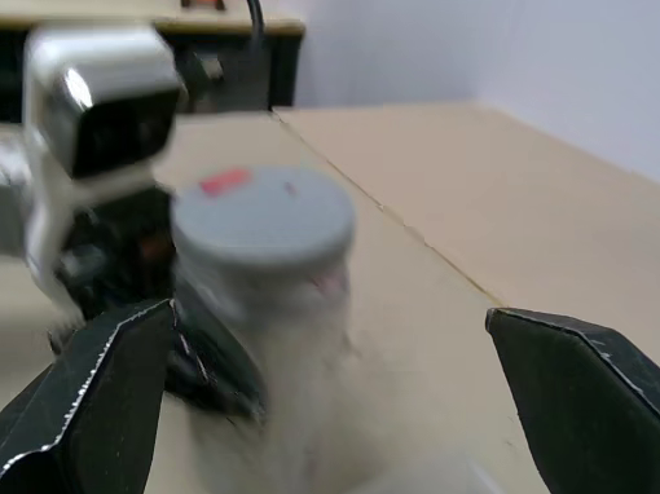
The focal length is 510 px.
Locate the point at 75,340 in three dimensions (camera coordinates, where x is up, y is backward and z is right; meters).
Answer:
(-0.014, -0.071, -0.037)

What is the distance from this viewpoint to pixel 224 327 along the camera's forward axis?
0.156 metres

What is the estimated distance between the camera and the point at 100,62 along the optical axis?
0.520 ft

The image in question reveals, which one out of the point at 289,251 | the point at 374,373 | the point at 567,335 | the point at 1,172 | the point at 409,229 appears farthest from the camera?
the point at 409,229

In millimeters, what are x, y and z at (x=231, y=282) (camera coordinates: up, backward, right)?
(-10, -144, -28)

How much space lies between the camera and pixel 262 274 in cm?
14.0

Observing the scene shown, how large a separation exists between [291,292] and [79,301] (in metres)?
0.095

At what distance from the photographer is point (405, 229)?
47.5 cm

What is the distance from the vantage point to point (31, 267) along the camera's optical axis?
195mm

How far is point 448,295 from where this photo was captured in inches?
15.38

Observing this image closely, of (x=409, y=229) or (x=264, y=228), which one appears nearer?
(x=264, y=228)

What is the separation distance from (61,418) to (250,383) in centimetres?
10.9

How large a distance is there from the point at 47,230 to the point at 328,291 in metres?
0.113

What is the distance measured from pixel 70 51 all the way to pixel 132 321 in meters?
0.115

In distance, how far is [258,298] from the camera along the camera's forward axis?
14.6 centimetres

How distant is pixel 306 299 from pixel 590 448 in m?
0.088

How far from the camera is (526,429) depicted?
93 mm

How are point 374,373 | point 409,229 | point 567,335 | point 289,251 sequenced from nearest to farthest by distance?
point 567,335 → point 289,251 → point 374,373 → point 409,229

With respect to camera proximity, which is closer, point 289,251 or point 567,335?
point 567,335

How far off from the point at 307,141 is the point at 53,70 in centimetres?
49.9

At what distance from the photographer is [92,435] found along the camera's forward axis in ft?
0.201

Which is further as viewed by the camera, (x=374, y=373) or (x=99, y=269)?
(x=374, y=373)

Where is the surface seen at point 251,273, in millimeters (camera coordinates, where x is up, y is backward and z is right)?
(-7, -140, -22)
